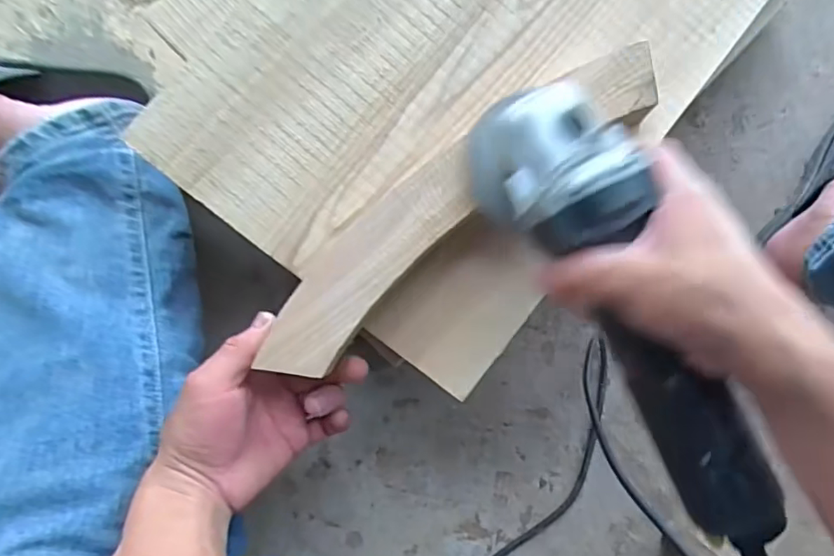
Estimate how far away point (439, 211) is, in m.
0.365
